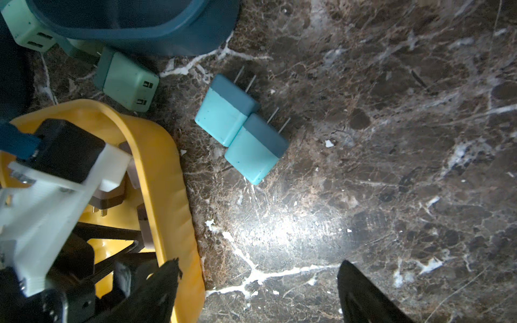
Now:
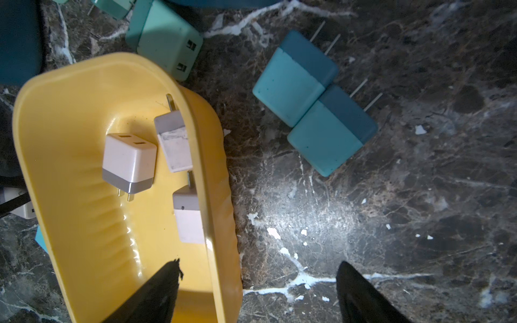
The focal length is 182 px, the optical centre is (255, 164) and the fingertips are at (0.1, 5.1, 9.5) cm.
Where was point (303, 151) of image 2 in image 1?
[236, 166]
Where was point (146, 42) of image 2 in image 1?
[109, 84]
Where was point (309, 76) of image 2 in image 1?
[233, 108]
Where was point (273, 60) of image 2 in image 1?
[207, 97]
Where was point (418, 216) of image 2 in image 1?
[337, 213]
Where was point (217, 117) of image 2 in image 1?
[173, 140]
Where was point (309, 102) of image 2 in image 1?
[236, 127]
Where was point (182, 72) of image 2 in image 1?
[143, 105]
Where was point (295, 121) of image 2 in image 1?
[228, 142]
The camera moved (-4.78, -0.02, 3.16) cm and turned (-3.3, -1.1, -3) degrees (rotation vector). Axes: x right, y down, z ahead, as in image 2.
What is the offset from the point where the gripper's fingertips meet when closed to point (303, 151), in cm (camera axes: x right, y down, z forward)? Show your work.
Same point in image 1: (236, 166)
Lens distortion: small
Corrected for the turn = (236, 166) rotated by (3.3, 1.1, 3) degrees = (240, 155)
Shift in x = 240 - 303 = -63 px
Pixels from centre = 240 - 255 = -15 px
Depth = (focal length · move right - pixels from centre · move ahead) / shift = (182 · (-4.78) - (-15) · 3.16) / (-63) = (-869.96 - (-47.4)) / (-63) = -822.56 / (-63) = 13.1 cm
Right of the camera = (x - centre x) · depth / focal length = (303 - 255) · 13.1 / 182 = 3.5 cm
Down from the camera = (y - centre y) · depth / focal length = (151 - 164) · 13.1 / 182 = -0.9 cm
Offset = (right, down, depth) - fingertips = (3.5, -0.9, 13.1) - (0.1, 5.1, 9.5) = (3.4, -6.0, 3.6) cm
Between the fingers? no
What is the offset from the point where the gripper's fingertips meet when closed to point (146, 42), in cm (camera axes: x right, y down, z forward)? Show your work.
Same point in image 1: (109, 84)
Lens distortion: small
Corrected for the turn = (109, 84) rotated by (3.3, 1.1, 3) degrees = (115, 65)
Shift in x = 115 - 146 = -31 px
Pixels from centre = 115 - 255 = -140 px
Depth = (focal length · move right - pixels from centre · move ahead) / shift = (182 · (-4.78) - (-140) · 3.16) / (-31) = (-869.96 - (-442.4)) / (-31) = -427.56 / (-31) = 13.8 cm
Right of the camera ≈ -8.4 cm
Down from the camera ≈ -8.7 cm
Offset = (right, down, depth) - fingertips = (-8.4, -8.7, 13.8) - (0.1, 5.1, 9.5) = (-8.5, -13.8, 4.3) cm
Between the fingers? no
